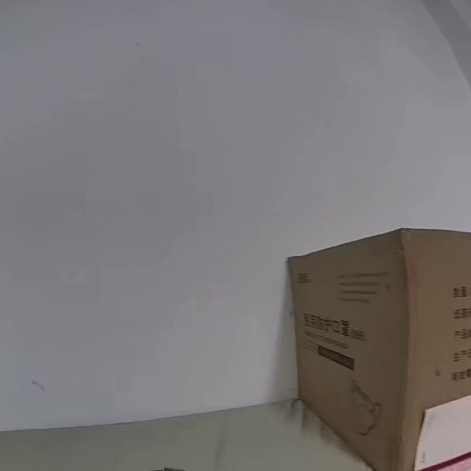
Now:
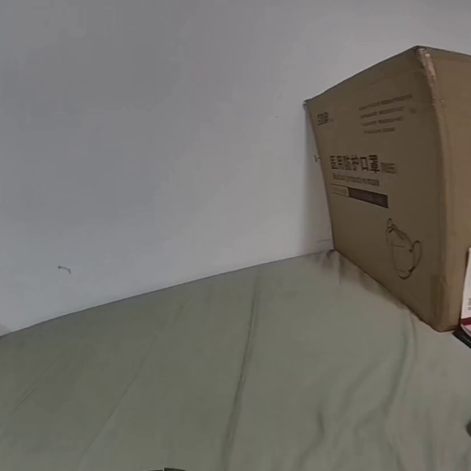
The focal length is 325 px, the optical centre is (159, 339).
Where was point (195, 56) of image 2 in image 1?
[197, 204]
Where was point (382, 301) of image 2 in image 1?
[340, 454]
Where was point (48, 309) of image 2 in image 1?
[15, 419]
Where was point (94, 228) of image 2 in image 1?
[74, 352]
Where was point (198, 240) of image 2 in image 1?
[171, 380]
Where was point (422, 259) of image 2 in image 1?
[381, 419]
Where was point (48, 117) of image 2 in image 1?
[52, 234]
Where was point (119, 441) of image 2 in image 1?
out of view
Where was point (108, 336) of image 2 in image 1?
[74, 462]
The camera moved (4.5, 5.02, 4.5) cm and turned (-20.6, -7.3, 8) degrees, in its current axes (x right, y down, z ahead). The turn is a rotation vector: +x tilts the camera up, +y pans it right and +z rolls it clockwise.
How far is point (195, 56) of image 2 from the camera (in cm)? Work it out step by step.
Match in image 1: (197, 204)
Lens distortion: too large to triangulate
Depth by eye ≈ 73.8 cm
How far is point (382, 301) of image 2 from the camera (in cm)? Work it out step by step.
Match in image 1: (340, 454)
Lens distortion: too large to triangulate
Depth by eye ≈ 60.3 cm
